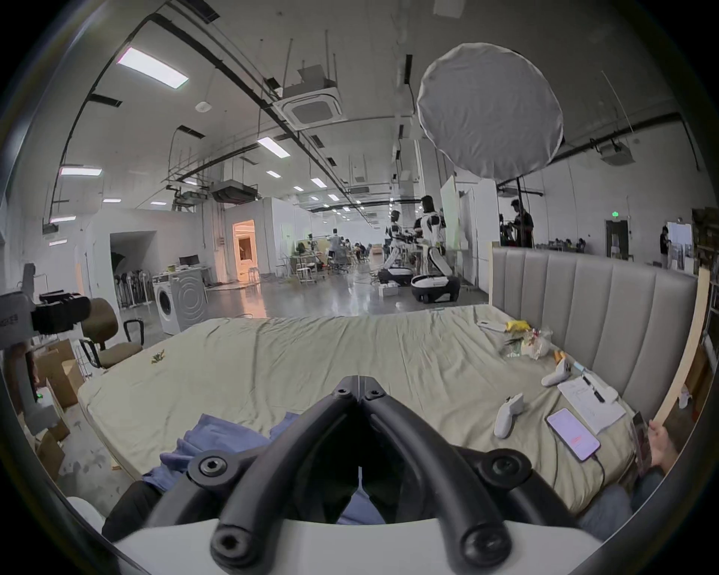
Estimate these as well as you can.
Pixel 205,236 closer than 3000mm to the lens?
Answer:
no
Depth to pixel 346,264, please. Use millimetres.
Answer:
7018mm
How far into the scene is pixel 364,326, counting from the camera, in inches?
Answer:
41.7in
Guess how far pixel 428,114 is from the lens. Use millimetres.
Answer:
927mm
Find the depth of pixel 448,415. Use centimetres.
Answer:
41.8cm
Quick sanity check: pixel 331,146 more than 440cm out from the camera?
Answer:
yes
